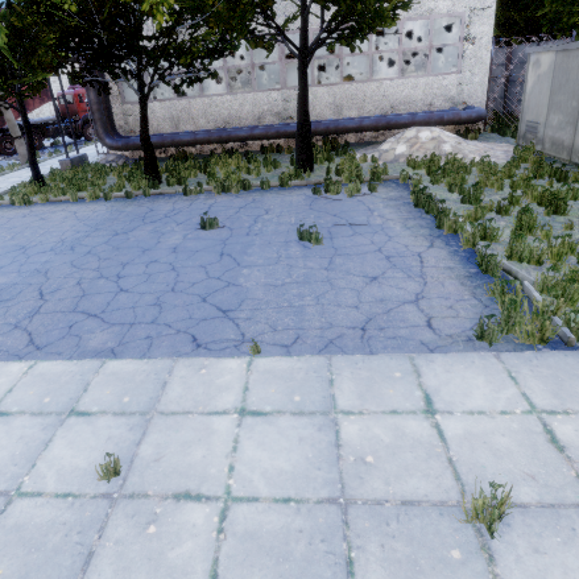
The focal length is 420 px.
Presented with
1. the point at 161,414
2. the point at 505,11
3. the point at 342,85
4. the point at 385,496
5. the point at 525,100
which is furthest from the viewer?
the point at 505,11

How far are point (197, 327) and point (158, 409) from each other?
5.43 feet

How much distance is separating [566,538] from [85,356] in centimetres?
545

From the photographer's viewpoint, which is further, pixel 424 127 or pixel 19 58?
pixel 424 127

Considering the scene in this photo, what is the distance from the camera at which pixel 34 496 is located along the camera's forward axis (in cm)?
392

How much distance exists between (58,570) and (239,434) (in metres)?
1.81

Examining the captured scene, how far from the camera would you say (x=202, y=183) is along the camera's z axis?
46.6ft

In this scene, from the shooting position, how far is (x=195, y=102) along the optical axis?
1942 cm

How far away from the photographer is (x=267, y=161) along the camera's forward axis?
16071 mm

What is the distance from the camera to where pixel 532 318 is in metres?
5.54

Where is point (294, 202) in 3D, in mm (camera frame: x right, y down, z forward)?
(113, -2501, 11780)

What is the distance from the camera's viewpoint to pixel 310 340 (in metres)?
5.85

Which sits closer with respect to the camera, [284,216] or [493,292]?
[493,292]

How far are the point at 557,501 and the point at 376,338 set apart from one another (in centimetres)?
253

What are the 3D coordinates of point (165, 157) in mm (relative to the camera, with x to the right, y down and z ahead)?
(-6366, -6762, 20508)

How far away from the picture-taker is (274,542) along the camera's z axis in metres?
3.52

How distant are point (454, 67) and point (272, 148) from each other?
11.4 m

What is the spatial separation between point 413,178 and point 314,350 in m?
8.18

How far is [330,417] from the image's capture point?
464 cm

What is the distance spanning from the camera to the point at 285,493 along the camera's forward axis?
12.7 ft

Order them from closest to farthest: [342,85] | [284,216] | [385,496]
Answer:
[385,496] → [284,216] → [342,85]

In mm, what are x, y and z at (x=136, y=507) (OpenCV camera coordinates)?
(-1349, 1871, 3802)

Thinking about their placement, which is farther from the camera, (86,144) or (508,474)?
(86,144)
